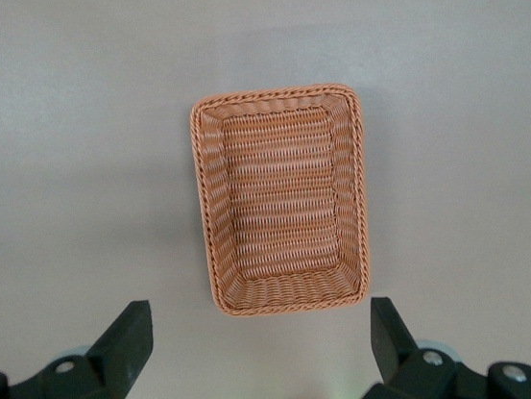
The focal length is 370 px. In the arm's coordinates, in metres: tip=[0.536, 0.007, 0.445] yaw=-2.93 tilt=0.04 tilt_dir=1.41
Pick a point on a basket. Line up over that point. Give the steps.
Basket: pixel (278, 153)
Where the gripper would land: (281, 164)
Error right in the image ≈ -0.003 m
Error up in the image ≈ 0.019 m
Image right, in the arm's axes = (cos(yaw), sin(yaw)) = (cos(-2.93), sin(-2.93)) = (-0.978, -0.210)
Image up, in the arm's axes = (-sin(yaw), cos(yaw)) = (0.210, -0.978)
Move = error right × image right + error up × image up = -0.003 × (-0.978, -0.210) + 0.019 × (0.210, -0.978) = (0.007, -0.018) m
Target = tip + move = (0.536, 0.007) + (0.007, -0.018) = (0.543, -0.011) m
Length of the move = √(0.007² + (-0.018)²) = 0.019 m
Lined up already (within 0.02 m)? 0.019 < 0.02, so yes
